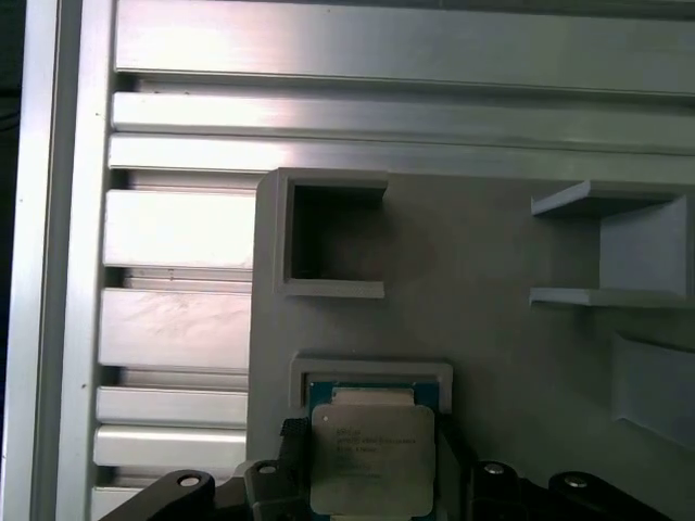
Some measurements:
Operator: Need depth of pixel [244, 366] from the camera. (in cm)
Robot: The depth is 17.2 cm.
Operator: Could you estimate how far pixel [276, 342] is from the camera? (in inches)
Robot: Roughly 6.5 in.
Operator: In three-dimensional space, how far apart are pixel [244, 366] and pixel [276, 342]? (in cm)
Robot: About 1.9 cm, straight-line.
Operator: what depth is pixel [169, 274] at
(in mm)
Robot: It's 175 mm away.
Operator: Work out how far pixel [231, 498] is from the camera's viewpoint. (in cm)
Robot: Looks like 10.2 cm.
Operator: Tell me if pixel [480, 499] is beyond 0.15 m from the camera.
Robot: no
